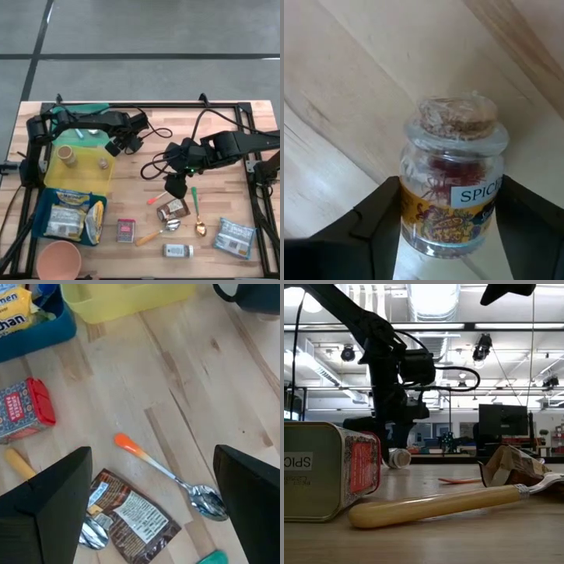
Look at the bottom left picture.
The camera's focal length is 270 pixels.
How much should the hand move in the plane perpendicular to the gripper's axis to point right at the brown packet at x=133, y=516?
A) 0.4 inches to the left, 7.2 inches up
B) 0.4 inches to the left, 7.2 inches down
B
In the robot's wrist image, does the tool tip move up or down to aim at the orange-handled spoon at x=168, y=476?
A) down
B) up
A
gripper pushed 4 inches where it points... still short of the brown packet at x=133, y=516?
A) No
B) Yes
B
Side offset from my fingertips to the orange-handled spoon at x=168, y=476?
A) 1.3 inches to the right
B) 1.3 inches to the left
A
how much further forward from the fingertips to the orange-handled spoon at x=168, y=476
A) 5.1 inches
B) 7.9 inches
C) 3.3 inches
D) 12.1 inches
B
